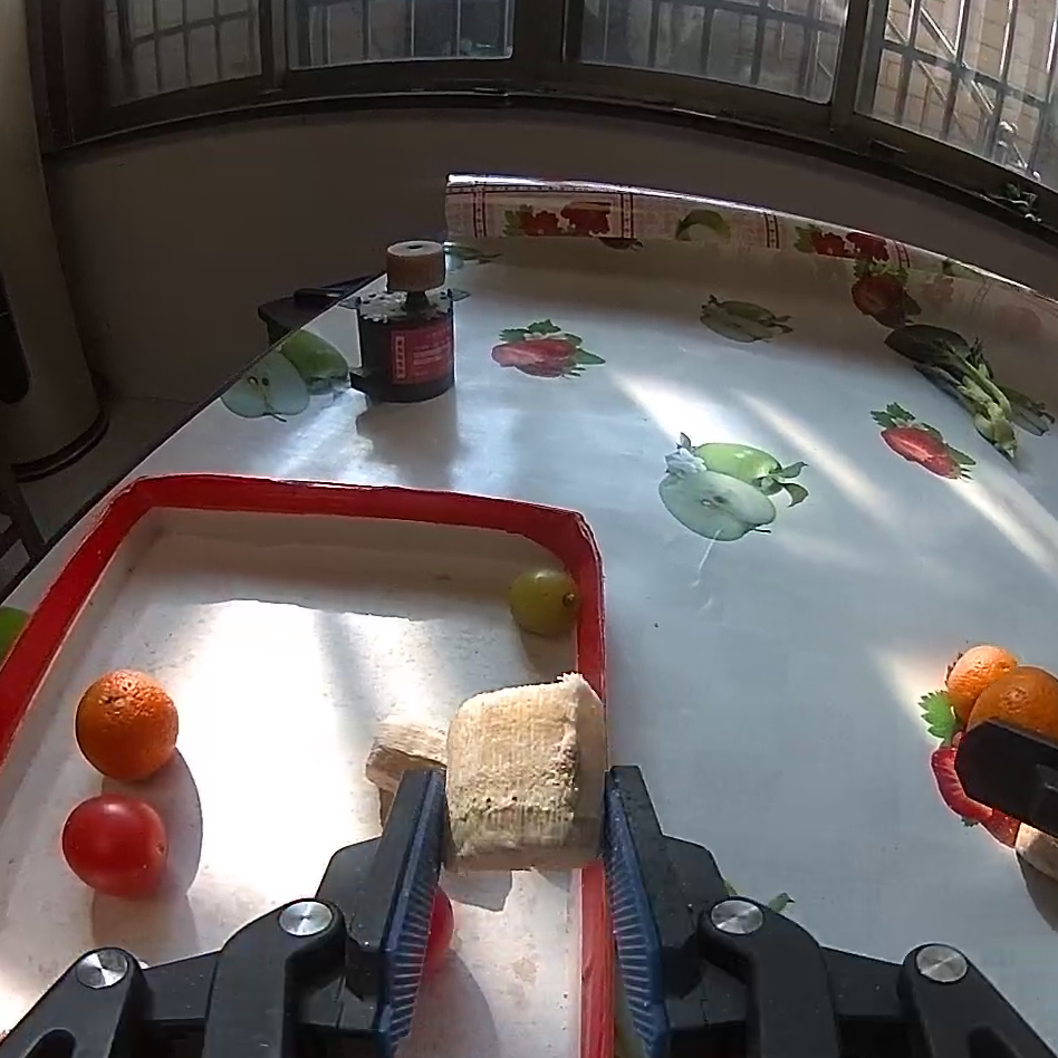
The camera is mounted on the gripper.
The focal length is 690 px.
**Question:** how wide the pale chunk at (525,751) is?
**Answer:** ~2.6 centimetres

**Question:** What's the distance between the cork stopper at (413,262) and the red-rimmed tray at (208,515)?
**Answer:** ~17.7 centimetres

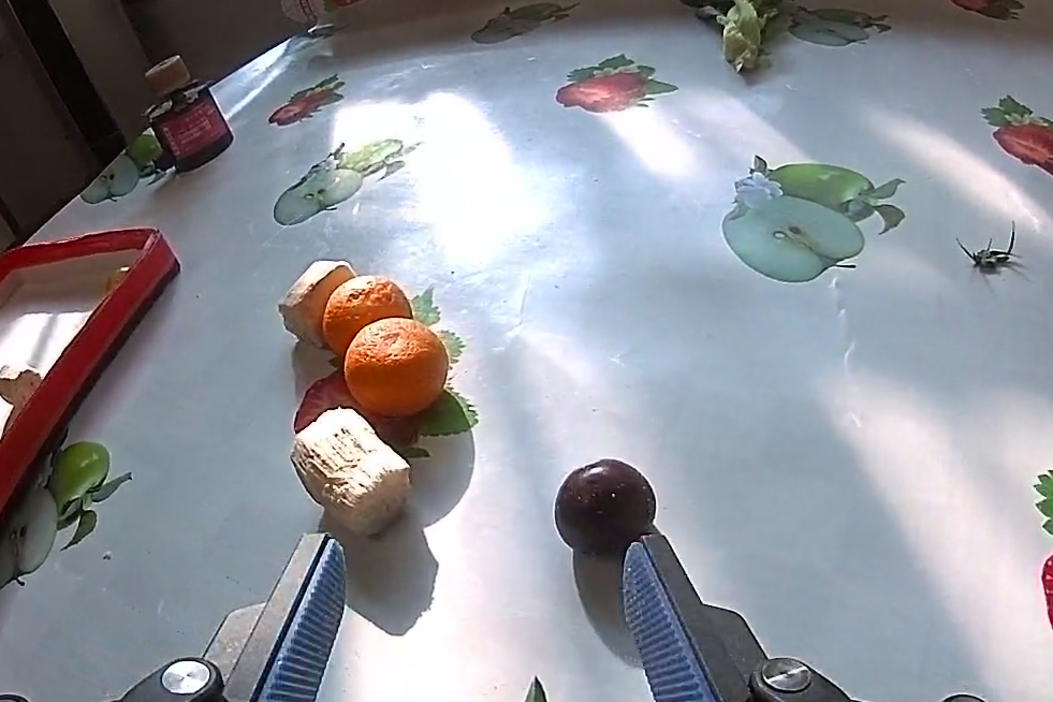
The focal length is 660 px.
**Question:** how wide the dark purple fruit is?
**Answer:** ~2.6 centimetres

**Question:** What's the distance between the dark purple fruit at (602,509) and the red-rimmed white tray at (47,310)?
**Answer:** ~39.7 centimetres

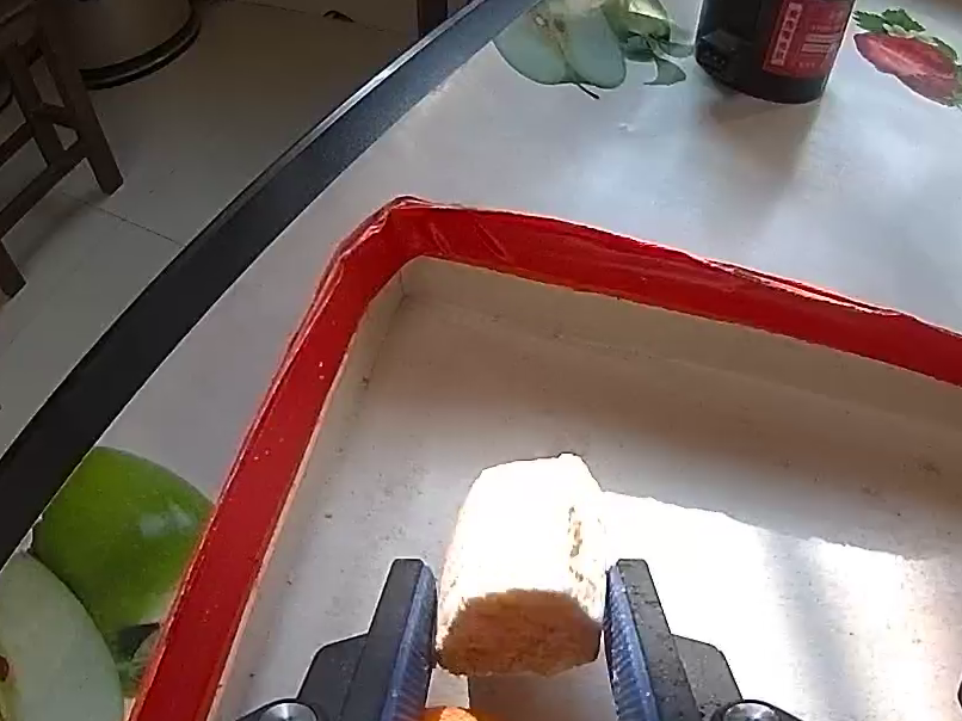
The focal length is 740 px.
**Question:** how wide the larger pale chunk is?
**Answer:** ~2.5 centimetres

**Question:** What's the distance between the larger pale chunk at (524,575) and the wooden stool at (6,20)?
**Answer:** ~131.8 centimetres

